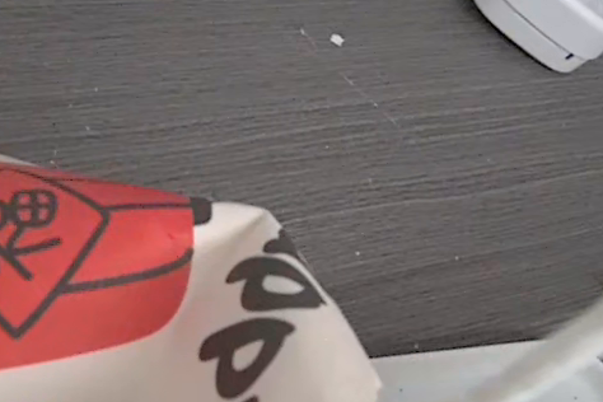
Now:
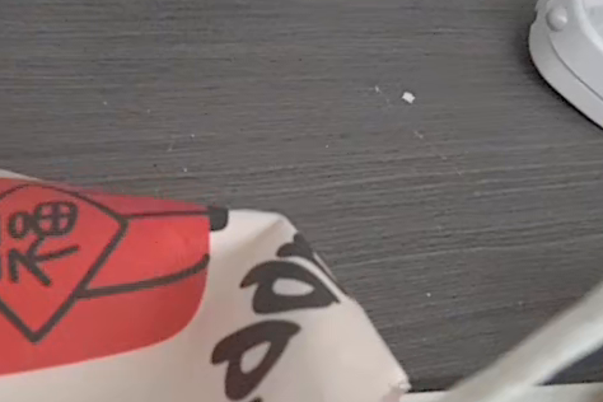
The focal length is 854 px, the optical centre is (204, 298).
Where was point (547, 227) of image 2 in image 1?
[486, 174]
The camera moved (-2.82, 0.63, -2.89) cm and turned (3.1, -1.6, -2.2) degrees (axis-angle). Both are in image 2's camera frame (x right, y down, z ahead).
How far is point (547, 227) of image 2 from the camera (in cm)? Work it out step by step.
Match in image 1: (486, 174)
Lens distortion: small, but non-square pixels can throw off triangulation
Depth by eye: about 46.4 cm
